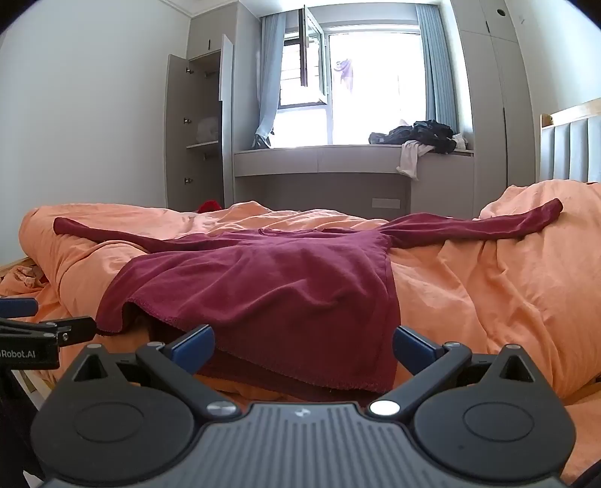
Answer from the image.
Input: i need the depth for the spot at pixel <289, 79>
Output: 2.40 m
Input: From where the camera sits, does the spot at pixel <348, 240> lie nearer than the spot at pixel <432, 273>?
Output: No
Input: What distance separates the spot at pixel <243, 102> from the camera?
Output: 2.10 m
